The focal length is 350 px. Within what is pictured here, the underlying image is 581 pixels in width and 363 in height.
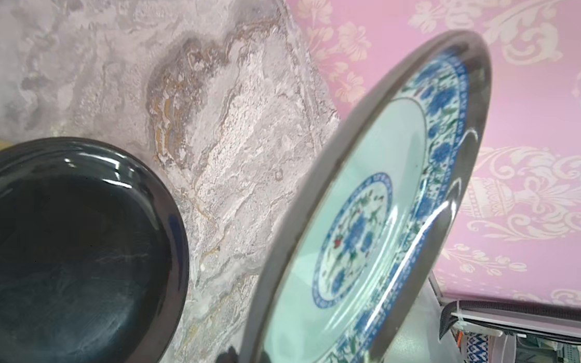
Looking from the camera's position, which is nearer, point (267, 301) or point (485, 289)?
point (267, 301)

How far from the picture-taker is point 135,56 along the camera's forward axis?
237 mm

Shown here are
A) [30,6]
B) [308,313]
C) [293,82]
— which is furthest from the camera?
[293,82]

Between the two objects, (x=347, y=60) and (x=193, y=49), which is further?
(x=347, y=60)

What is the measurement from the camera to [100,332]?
0.207m

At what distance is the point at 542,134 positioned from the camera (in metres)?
0.465

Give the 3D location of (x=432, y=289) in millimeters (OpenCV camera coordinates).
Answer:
(262, 190, 709)

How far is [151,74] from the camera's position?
0.809 ft

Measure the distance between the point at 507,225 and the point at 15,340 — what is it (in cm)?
62.2

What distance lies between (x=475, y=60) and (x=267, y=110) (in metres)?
0.241

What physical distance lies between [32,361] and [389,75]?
8.46 inches

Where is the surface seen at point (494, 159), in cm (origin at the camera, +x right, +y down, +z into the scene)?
(27.0, -2.8, 51.2)

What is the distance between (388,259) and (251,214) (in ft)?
0.565

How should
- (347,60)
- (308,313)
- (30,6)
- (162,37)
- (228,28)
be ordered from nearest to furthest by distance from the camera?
(308,313) → (30,6) → (162,37) → (228,28) → (347,60)

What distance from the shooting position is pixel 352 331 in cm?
16.7

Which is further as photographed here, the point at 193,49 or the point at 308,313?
the point at 193,49

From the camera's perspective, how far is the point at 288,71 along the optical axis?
38.5 cm

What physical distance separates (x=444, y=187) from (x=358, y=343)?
8.1cm

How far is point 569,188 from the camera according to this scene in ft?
1.643

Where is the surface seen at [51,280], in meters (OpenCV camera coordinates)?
(-0.136, 0.053, 0.184)

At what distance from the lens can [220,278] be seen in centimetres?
29.1

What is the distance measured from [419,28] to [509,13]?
0.084 m

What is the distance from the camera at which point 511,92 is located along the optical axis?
0.443 meters
